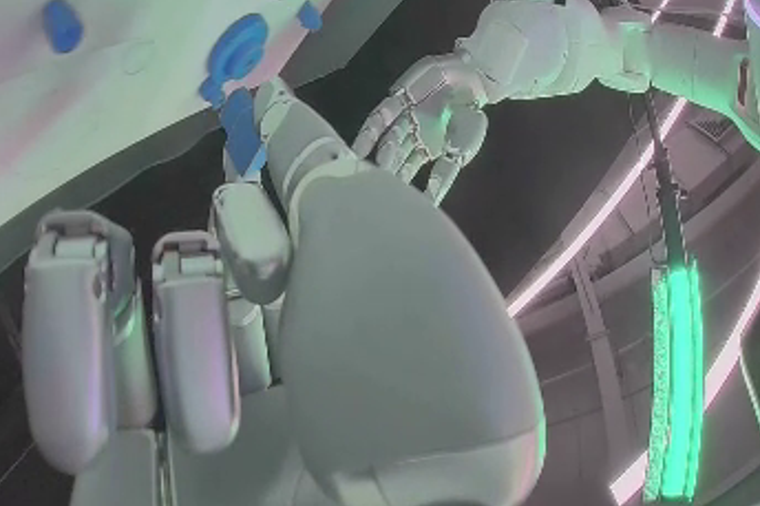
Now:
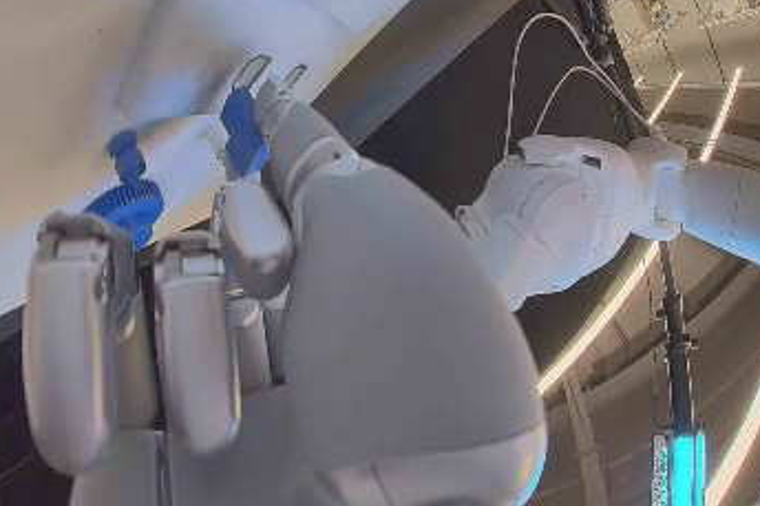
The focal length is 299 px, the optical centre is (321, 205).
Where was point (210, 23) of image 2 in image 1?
out of view
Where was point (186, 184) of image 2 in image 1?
[272, 29]
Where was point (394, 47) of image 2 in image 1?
out of view
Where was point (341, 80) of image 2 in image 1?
out of view
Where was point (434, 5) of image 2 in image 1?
out of view
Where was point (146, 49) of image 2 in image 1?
out of view
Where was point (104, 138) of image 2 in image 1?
out of view
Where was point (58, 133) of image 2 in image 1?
out of view
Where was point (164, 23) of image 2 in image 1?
out of view
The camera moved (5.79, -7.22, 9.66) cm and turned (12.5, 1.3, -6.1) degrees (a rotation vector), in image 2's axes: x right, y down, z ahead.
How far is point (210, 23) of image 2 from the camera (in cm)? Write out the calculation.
In image 1: out of view, so can't triangulate
Depth ~ 9.7 cm
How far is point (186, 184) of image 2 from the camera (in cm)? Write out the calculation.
In image 1: (272, 29)
Lens distortion: too large to triangulate
Depth ~ 21.3 cm
